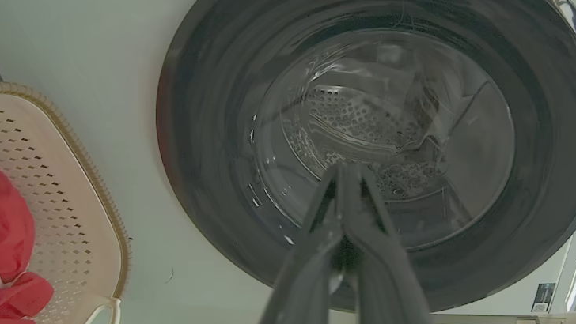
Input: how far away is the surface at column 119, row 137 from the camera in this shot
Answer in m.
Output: 0.504 m
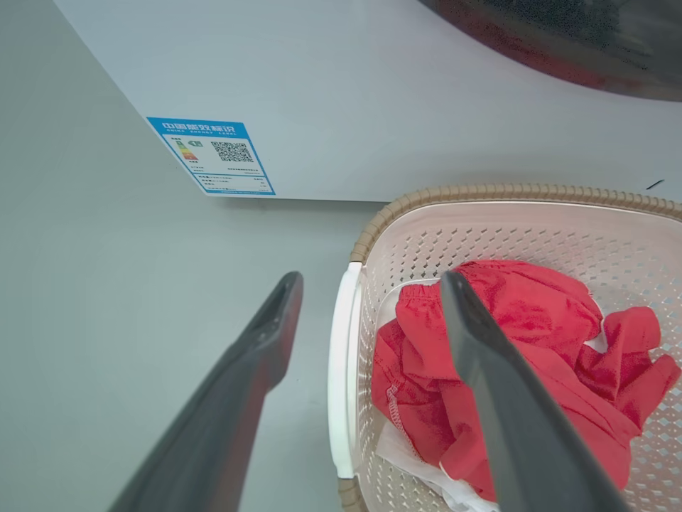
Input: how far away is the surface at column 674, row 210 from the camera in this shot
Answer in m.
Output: 0.219 m
